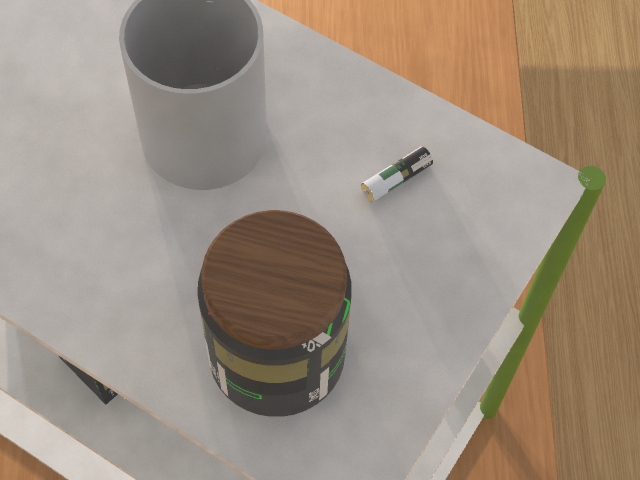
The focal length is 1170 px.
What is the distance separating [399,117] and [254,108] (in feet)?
0.405

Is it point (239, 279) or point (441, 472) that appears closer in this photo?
point (239, 279)

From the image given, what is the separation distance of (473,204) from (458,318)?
0.084 meters

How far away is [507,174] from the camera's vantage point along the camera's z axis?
0.784m

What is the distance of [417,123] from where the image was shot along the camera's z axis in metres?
0.802

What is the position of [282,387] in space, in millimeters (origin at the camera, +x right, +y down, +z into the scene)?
(-21, 83, 652)

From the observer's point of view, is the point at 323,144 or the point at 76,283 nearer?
the point at 76,283

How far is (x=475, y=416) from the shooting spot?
1.194 metres

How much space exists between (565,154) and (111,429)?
4.330 feet

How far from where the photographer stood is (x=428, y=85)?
139.1 centimetres

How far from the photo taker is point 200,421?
0.701 metres

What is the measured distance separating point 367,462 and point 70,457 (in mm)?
556

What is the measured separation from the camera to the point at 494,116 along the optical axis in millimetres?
1373

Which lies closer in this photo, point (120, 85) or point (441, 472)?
point (120, 85)

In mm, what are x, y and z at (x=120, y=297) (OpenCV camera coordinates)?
(-126, 36, 737)

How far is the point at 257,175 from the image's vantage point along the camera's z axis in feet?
2.559

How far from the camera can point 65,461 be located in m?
1.163
